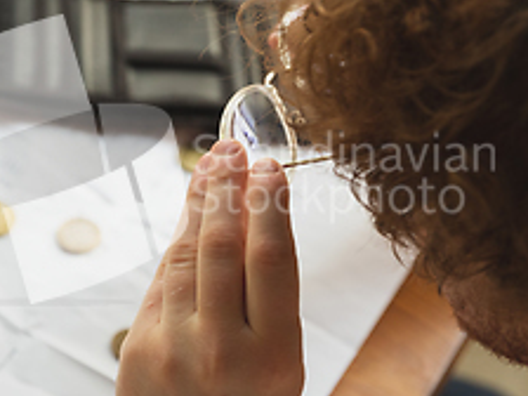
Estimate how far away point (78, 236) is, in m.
0.645
